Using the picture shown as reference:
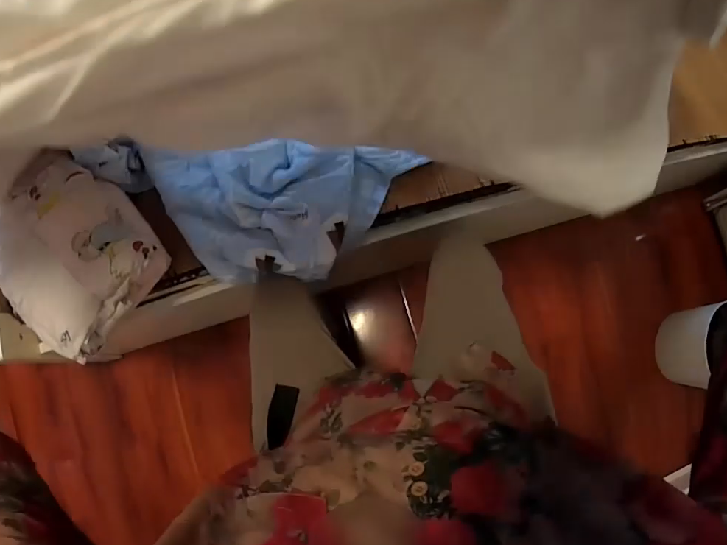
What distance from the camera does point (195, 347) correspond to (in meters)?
1.198

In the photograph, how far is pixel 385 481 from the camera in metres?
0.310

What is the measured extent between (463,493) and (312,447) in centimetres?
13.5

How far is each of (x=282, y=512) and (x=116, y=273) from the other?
461 millimetres

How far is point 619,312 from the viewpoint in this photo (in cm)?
103.1

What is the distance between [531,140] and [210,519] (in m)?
0.552

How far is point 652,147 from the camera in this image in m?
0.540

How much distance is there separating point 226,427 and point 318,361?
2.382ft

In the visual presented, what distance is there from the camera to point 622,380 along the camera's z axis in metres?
1.006

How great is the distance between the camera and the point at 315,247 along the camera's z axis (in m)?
0.709

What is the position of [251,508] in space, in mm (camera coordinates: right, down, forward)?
(-79, 171, 290)

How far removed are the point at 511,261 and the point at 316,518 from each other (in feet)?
3.153

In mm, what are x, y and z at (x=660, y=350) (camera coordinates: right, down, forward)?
(801, 178, 1009)

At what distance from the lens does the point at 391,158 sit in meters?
0.726

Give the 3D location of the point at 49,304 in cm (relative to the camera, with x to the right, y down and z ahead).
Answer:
(-45.9, 3.8, 55.2)

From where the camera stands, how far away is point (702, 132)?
74.6cm

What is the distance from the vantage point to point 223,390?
4.034 ft
